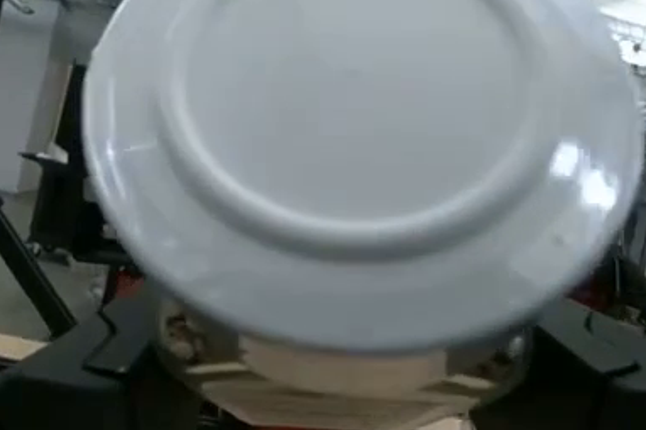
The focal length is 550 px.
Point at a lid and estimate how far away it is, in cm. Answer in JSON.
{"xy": [364, 119], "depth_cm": 5.6}
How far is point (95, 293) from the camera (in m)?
2.84
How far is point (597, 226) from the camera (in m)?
0.05
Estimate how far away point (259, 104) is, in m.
0.06
